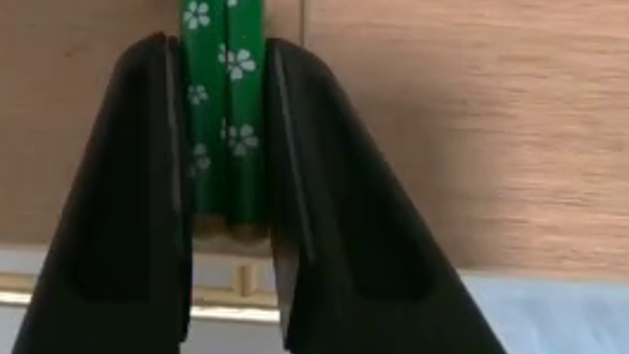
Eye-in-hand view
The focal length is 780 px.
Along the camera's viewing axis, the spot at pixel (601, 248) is 16.8 cm out.
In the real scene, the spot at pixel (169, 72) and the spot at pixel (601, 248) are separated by 9.3 cm, point to point.
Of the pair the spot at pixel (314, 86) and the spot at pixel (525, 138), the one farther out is the spot at pixel (525, 138).
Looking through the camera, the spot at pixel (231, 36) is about 13.8 cm away.
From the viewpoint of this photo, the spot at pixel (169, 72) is 12.8 cm away.
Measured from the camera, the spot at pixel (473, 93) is 16.8 cm away.
